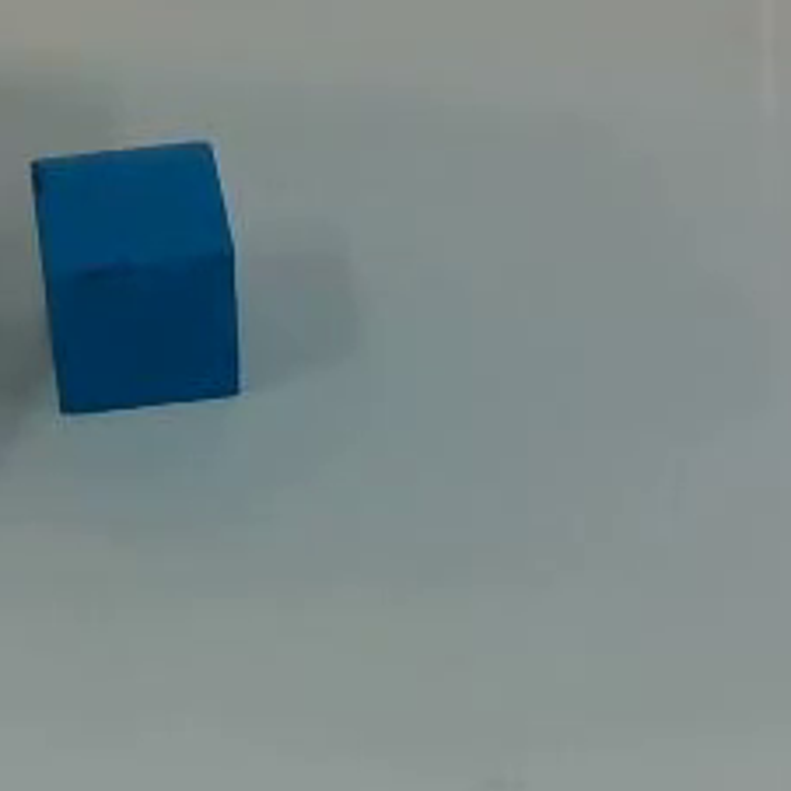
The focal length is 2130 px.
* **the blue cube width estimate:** 5.1 centimeters
